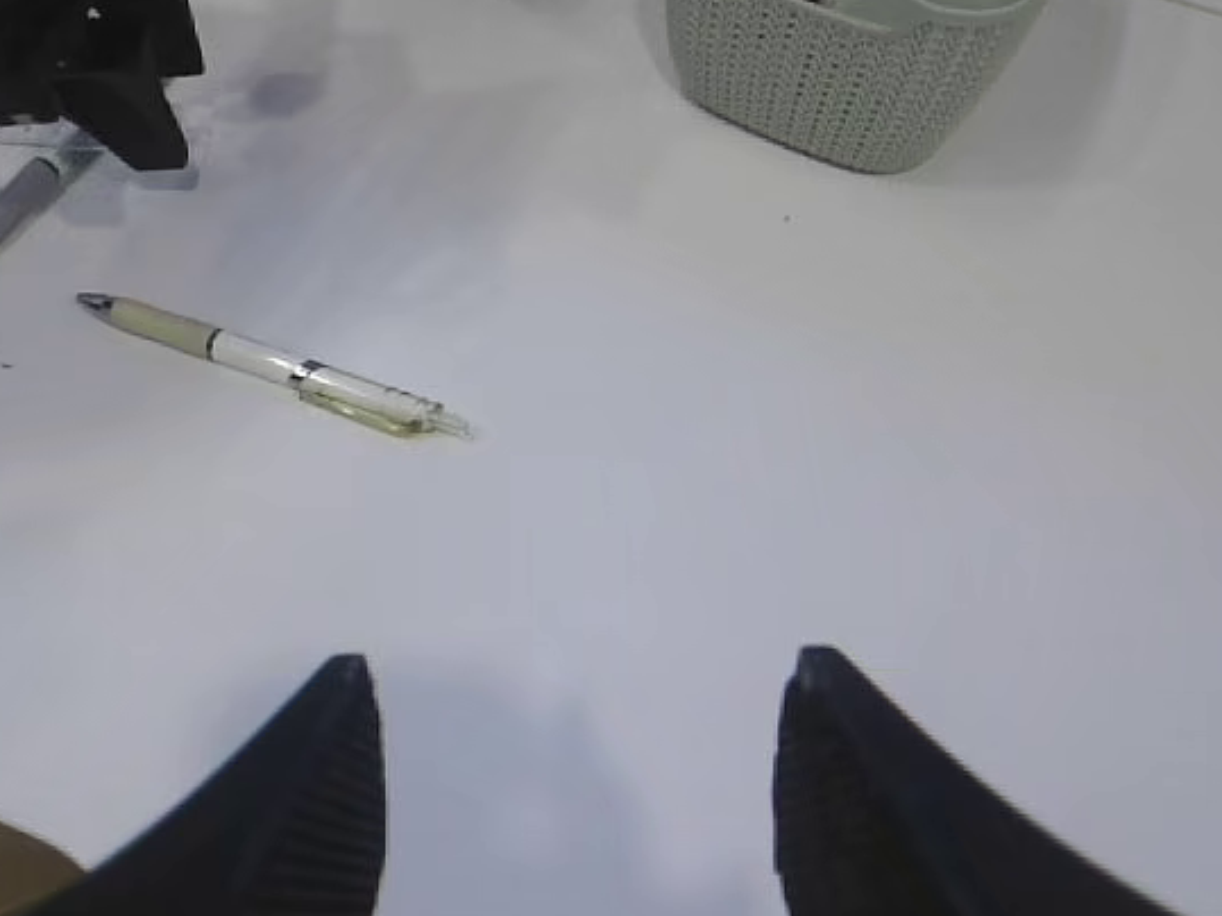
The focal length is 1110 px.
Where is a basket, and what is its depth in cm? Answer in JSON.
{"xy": [862, 82], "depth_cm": 43.8}
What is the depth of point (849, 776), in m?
0.09
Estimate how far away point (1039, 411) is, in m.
0.42
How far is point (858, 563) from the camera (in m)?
0.38
